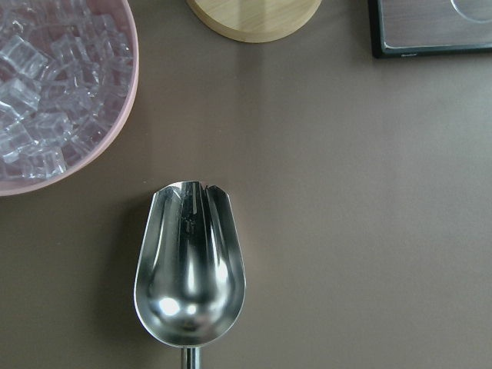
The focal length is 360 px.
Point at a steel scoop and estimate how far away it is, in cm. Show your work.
Pixel: (190, 282)
Edge pixels: (177, 347), (209, 187)
Span in the image = sqrt((209 - 177)^2 + (347 - 187)^2) = 163 px
True span: about 14.5 cm
Distance from the camera = focal length * true span / span in the image = 360 * 14.5 / 163 = 32.0 cm
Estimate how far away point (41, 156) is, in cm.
27.5
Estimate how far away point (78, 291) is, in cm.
34.3
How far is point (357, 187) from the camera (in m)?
0.371
